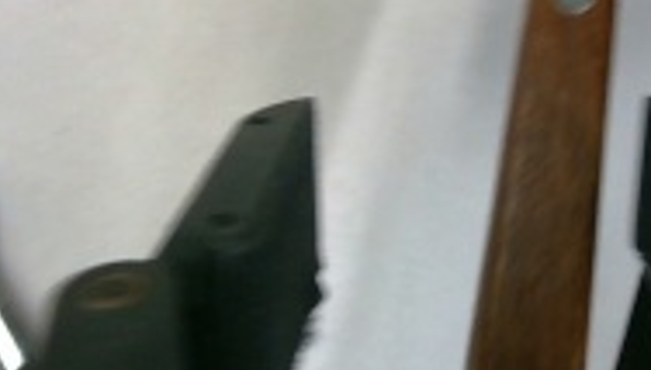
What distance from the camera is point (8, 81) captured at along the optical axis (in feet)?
0.584

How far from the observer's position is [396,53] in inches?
7.10

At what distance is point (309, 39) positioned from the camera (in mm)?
179

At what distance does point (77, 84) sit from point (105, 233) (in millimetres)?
35

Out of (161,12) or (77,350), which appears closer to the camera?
(77,350)

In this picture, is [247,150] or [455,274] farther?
[455,274]

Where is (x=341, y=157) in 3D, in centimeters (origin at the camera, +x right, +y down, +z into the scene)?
(0.4, -0.7, 18.2)

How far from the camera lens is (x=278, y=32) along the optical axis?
17.9cm

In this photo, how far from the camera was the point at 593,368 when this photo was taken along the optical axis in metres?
0.190

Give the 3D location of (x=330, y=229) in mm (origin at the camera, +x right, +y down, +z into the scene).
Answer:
(2, 10, 183)

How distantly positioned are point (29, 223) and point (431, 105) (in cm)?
9.6

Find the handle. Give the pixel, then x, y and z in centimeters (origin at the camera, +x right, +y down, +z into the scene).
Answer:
(545, 209), at (3.4, 0.4, 11.5)

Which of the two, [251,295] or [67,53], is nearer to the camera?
[251,295]

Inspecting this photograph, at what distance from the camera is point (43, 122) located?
17.9 centimetres

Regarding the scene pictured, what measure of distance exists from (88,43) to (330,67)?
56mm

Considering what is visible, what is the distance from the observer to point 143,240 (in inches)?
7.16

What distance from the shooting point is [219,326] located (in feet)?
0.257
